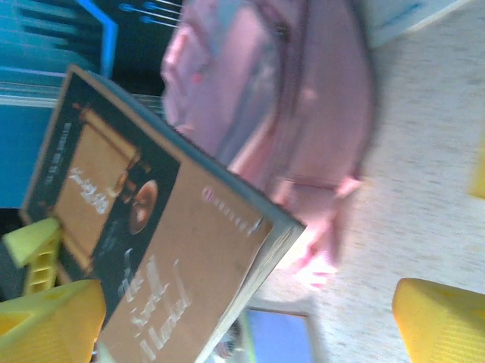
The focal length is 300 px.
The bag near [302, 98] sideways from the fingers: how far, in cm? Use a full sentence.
Lining my fingers up with the bag near [302, 98] takes a sideways move of 4.0 cm right.
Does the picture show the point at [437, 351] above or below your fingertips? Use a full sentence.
In the picture, the point at [437, 351] is below the fingertips.
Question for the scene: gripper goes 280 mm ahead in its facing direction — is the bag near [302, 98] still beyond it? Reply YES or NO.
NO
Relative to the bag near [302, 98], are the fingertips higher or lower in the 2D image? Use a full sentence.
The fingertips are lower in the 2D image.
